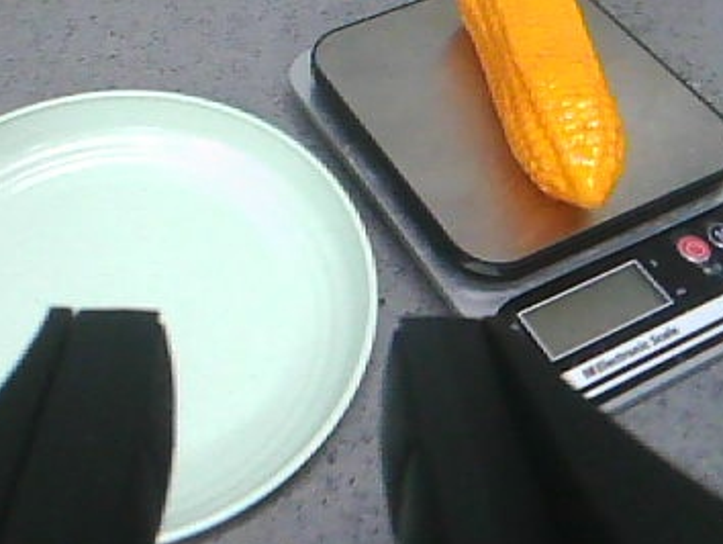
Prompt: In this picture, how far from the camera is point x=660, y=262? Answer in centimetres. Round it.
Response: 39 cm

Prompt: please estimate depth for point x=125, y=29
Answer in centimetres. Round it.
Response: 49 cm

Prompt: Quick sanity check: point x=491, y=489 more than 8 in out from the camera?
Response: No

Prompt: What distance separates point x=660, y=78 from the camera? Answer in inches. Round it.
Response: 17 in

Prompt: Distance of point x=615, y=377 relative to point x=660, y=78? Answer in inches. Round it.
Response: 6 in

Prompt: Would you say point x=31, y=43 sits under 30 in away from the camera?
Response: Yes

